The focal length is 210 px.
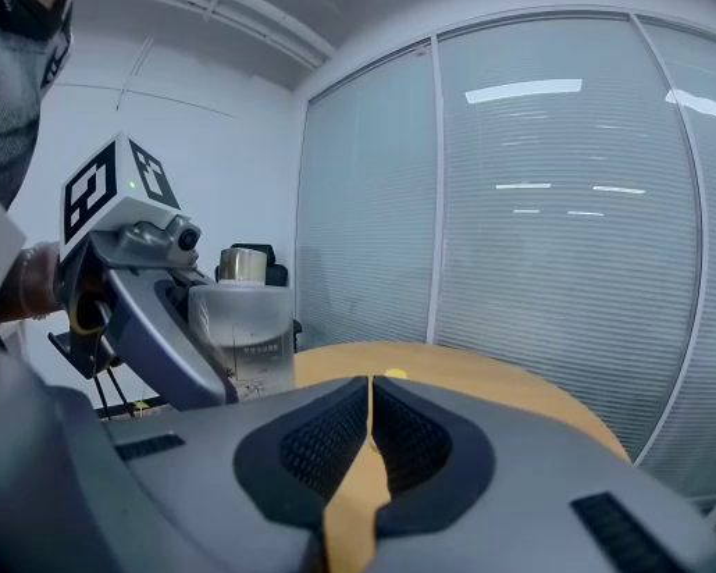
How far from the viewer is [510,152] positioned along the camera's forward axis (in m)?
0.612

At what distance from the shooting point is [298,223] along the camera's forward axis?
1491mm

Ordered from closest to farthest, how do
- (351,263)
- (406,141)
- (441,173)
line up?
(441,173) < (406,141) < (351,263)

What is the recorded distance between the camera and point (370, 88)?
38.32 inches

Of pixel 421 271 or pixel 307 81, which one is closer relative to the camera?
pixel 421 271

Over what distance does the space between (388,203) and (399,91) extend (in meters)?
0.667

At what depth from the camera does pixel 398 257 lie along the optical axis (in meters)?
0.997

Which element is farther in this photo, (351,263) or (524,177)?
(351,263)

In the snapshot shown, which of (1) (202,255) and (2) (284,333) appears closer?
(2) (284,333)

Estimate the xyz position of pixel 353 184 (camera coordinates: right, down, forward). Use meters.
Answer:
(-0.028, -0.586, 1.125)

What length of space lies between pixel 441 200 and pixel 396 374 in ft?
2.483

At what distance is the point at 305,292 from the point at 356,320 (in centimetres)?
49.7

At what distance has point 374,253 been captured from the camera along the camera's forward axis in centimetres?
108.1

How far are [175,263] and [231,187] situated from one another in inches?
62.48

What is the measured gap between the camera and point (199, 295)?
10.7 cm

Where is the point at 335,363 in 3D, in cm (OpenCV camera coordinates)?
(-7.8, 26.8, 71.3)

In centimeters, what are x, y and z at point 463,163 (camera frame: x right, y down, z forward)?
(44.7, -51.9, 74.3)

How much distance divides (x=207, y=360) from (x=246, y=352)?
22mm

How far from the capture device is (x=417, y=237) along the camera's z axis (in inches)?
36.22

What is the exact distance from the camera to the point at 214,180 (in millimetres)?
1239

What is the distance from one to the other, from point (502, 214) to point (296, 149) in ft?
4.994

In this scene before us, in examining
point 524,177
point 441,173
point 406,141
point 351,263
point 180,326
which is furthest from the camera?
point 351,263

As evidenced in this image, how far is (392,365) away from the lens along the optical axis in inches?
28.15
